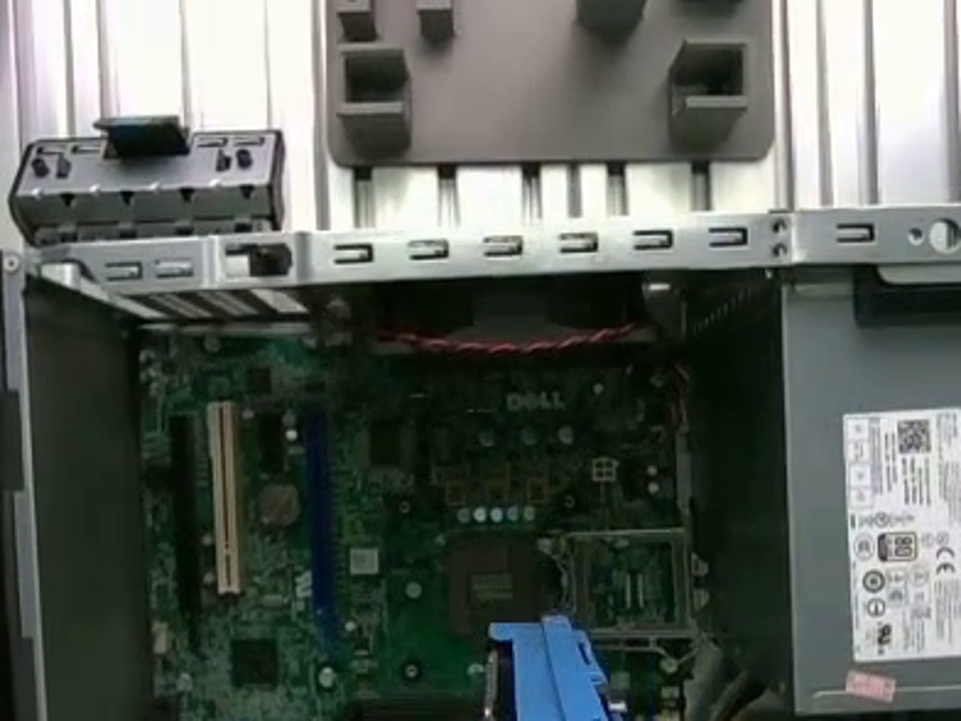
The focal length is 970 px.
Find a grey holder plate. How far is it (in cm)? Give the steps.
Position in the image: (462, 67)
Opposite edges: (329, 20), (771, 20)
Size in pixels = 771 - 329 = 442 px
Actual size ≈ 20.4 cm
Distance from the camera = focal length × actual size / size in pixels = 970 × 20.4 / 442 = 44.8 cm
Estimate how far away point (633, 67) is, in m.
0.448
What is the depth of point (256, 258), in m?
0.285
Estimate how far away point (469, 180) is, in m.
0.454
